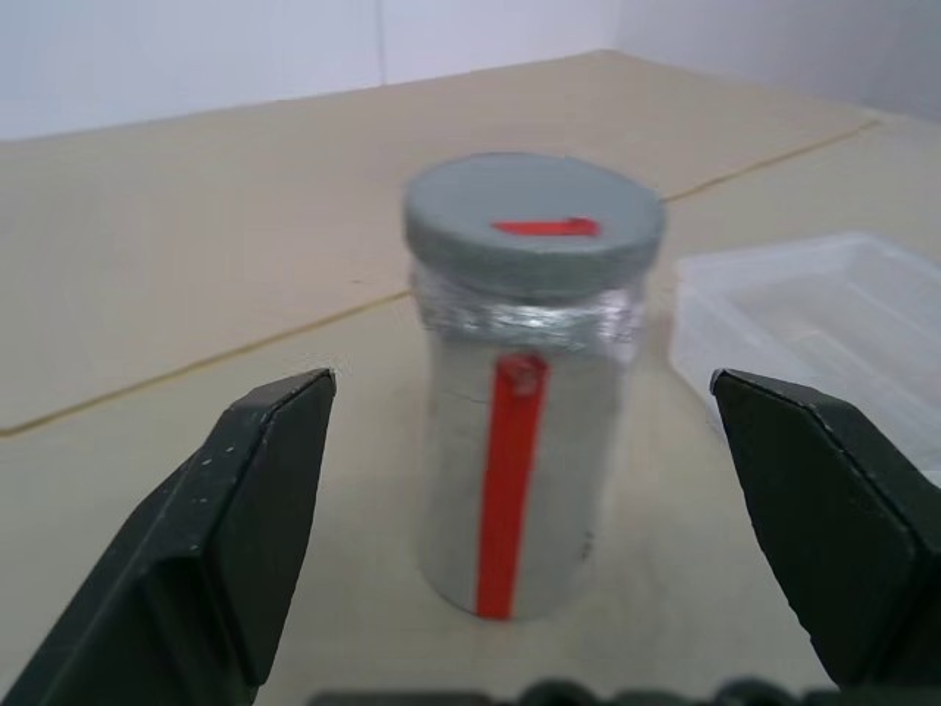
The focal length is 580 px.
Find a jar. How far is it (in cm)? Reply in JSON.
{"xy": [534, 249], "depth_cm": 9.9}
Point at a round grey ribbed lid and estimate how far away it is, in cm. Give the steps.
Location: (468, 206)
Edges: (405, 212), (659, 240)
Apparent size = sqrt((659 - 405)^2 + (240 - 212)^2) = 256 px
True size ≈ 4.8 cm
Distance = focal length * true size / apparent size = 580 * 4.8 / 256 = 10.9 cm
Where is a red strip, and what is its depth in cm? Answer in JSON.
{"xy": [521, 375], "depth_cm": 11.1}
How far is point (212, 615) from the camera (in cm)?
6.1
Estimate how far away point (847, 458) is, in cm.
6.8
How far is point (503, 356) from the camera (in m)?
0.11
